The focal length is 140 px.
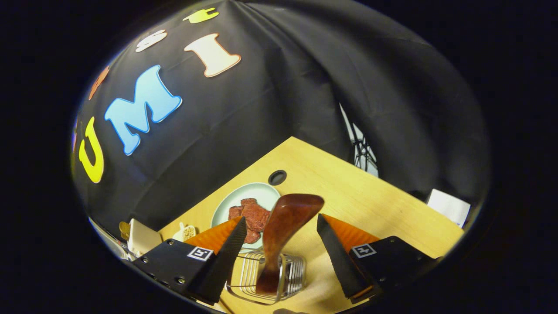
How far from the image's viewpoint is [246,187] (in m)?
0.345

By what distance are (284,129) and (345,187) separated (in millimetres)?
420

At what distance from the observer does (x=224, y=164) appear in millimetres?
531

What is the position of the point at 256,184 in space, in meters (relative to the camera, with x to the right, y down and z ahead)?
(-0.055, 0.067, 0.334)

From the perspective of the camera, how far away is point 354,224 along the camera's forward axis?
17.7 centimetres

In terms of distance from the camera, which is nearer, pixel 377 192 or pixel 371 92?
pixel 377 192

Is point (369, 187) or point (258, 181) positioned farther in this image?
point (258, 181)

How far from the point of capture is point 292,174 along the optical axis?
0.343m

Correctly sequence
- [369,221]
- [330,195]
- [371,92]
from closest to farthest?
[369,221] < [330,195] < [371,92]

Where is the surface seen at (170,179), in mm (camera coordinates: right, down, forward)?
(-447, 89, 443)

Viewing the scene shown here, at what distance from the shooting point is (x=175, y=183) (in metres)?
0.456

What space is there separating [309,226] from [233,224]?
0.148 m

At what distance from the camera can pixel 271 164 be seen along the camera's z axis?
16.45 inches

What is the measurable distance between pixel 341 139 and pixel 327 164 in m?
0.410

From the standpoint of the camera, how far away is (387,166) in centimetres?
47.7

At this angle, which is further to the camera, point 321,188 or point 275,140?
point 275,140

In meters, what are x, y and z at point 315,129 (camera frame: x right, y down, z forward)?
(0.160, -0.156, 0.596)

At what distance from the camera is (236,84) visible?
453 millimetres

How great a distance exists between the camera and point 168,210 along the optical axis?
1.506 feet

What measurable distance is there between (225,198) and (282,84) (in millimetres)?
522

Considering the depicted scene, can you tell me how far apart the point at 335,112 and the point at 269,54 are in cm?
42.6

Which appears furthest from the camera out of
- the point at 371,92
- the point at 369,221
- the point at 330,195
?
the point at 371,92

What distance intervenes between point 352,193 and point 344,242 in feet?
0.546
